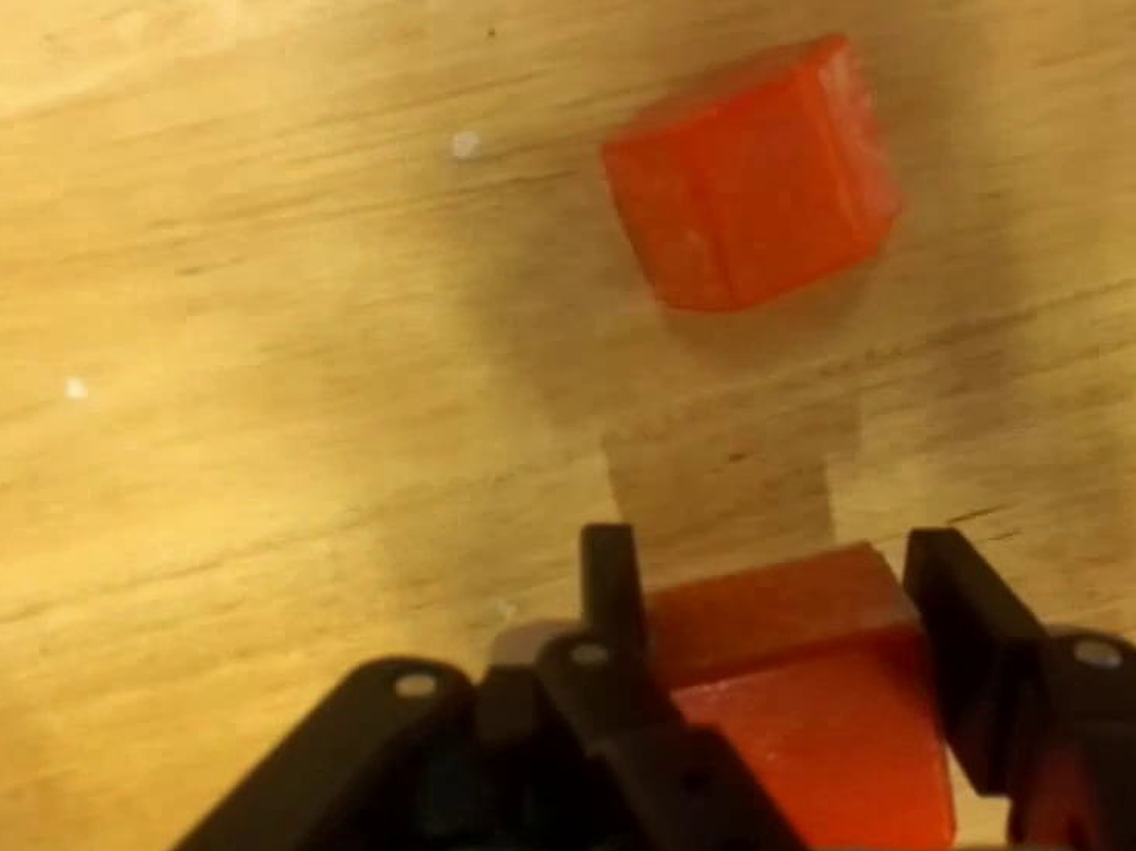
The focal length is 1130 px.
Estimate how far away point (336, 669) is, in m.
0.230
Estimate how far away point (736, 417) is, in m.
0.209
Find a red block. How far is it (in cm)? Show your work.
Position in the image: (748, 167)
Edge pixels: (626, 232), (878, 131)
Size in the image = √((878 - 626)² + (232 - 131)²) = 271 px
Physical size ≈ 4.0 cm
Distance from the camera = focal length · physical size / size in the image = 1130 · 4.0 / 271 = 16.7 cm
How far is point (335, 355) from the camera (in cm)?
20.4
